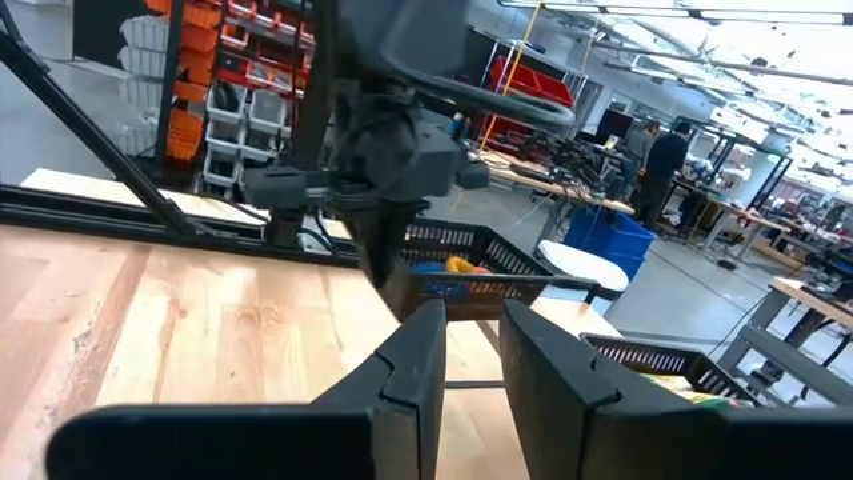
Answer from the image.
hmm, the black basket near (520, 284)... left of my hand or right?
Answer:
right
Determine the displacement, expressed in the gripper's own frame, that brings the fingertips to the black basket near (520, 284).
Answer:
right: 0.069 m, down: 0.112 m and forward: 0.244 m
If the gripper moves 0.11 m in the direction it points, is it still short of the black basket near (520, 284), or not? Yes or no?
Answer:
yes
